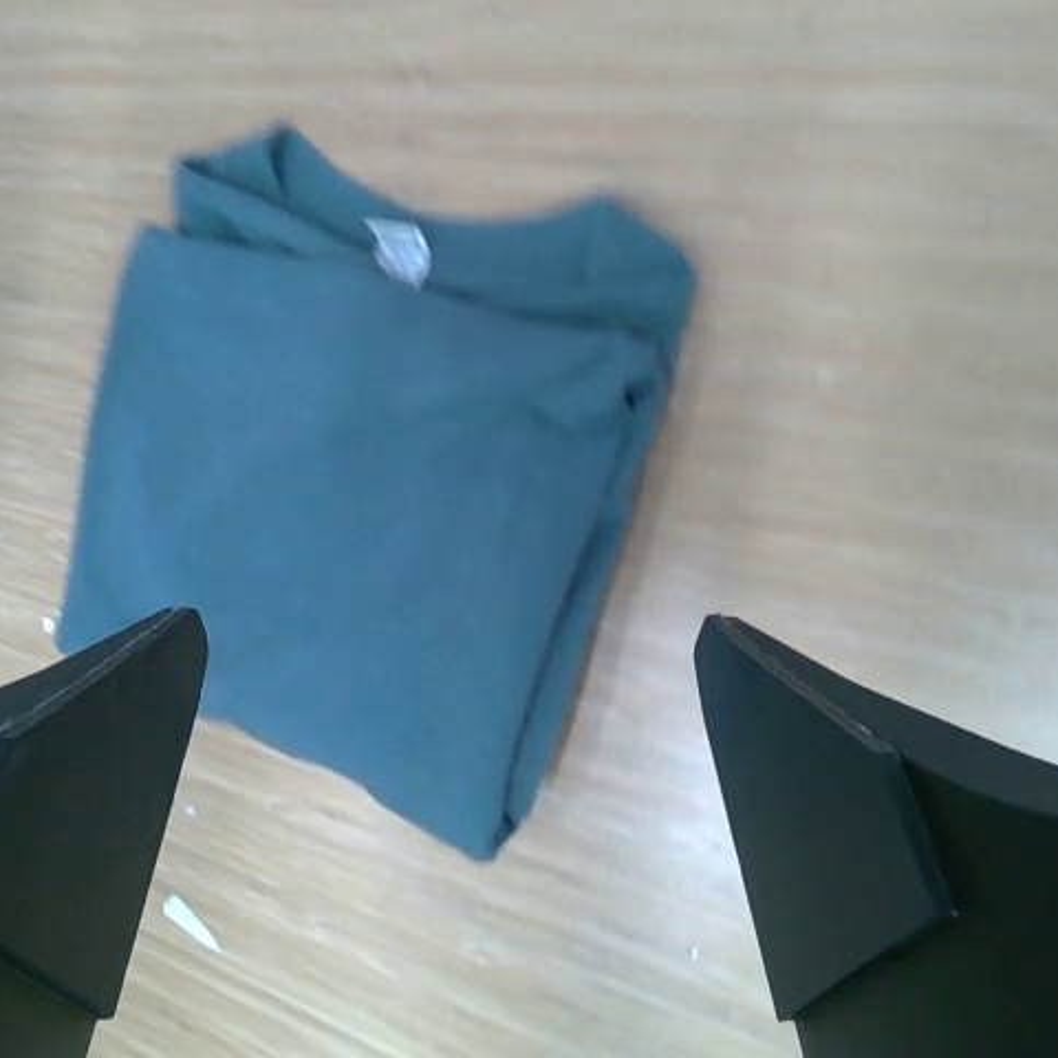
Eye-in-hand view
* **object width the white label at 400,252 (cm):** 2.2
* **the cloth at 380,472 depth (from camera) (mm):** 326
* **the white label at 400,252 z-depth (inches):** 13.5
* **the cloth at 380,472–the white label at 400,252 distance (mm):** 91
